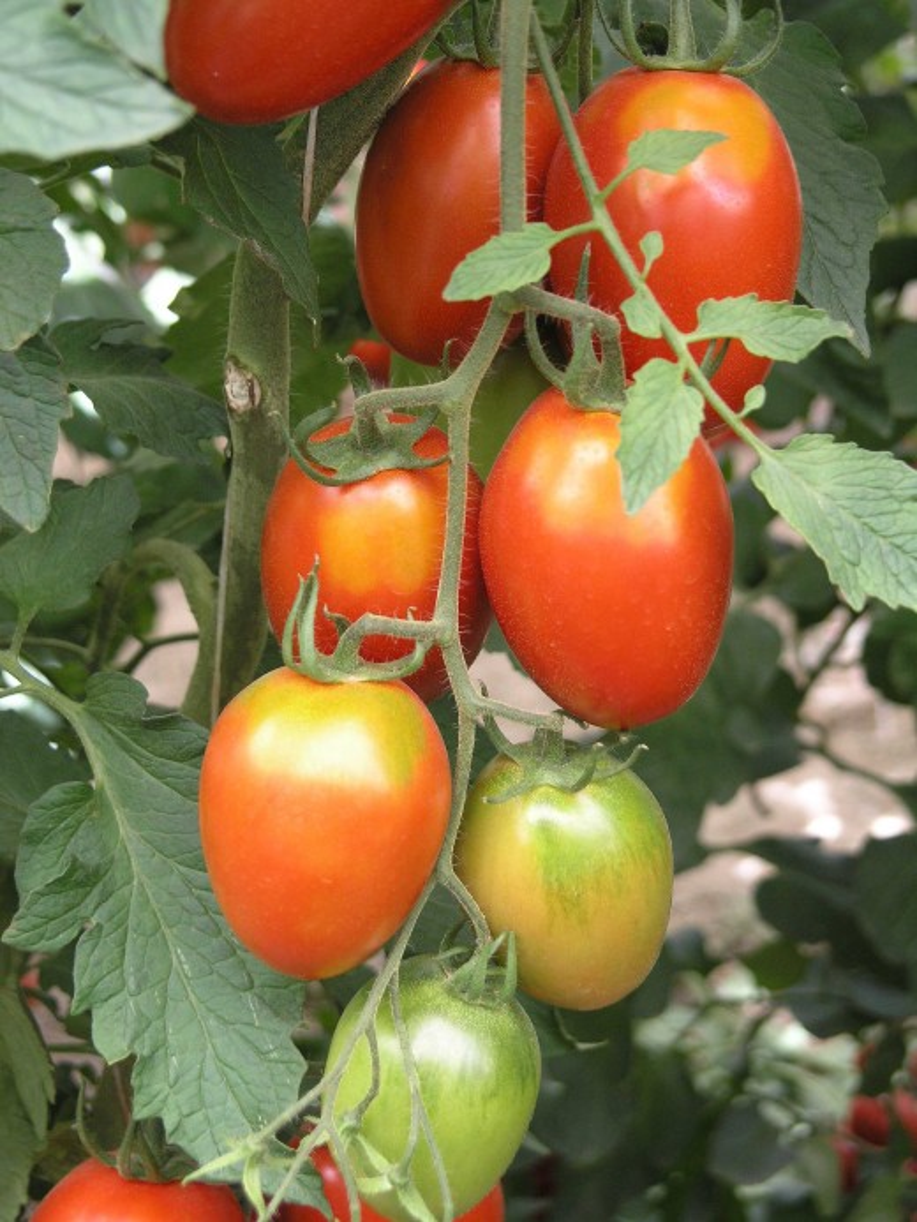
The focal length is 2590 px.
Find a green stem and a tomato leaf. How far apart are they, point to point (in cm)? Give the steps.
Green stem: pixel (251, 466), depth ≈ 60.1 cm
Tomato leaf: pixel (824, 170), depth ≈ 60.9 cm
Gap across the image ≈ 15.1 cm
Depth gap = 60.9 − 60.1 = 0.8 cm
Distance = √(gap across the image² + depth gap²) = √(15.1² + 0.8²) = 15.1 cm
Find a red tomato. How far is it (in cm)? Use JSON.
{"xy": [683, 207], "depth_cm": 53.0}
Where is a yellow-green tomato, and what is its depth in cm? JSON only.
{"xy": [570, 880], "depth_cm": 52.7}
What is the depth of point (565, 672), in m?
0.528
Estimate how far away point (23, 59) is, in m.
0.436
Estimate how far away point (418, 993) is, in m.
0.527
